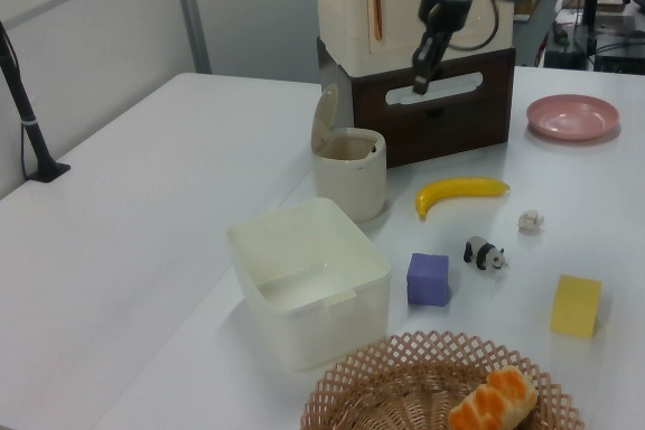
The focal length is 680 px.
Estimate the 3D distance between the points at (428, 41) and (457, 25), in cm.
4.9
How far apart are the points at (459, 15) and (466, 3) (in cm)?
1.9
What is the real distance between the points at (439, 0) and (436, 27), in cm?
3.9
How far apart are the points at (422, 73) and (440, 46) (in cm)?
5.1
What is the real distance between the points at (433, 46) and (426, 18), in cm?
4.3
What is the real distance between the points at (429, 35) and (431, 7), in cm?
4.2
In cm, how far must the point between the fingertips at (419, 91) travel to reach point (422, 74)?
5.8
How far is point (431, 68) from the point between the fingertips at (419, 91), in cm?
5.9
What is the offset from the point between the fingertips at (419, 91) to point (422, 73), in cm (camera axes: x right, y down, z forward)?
0.0, -1.6, -5.8
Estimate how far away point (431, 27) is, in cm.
102.3
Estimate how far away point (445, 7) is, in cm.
99.7
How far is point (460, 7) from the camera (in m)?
0.999
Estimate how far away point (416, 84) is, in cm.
112.0
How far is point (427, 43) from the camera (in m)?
1.040
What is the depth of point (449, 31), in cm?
102.5
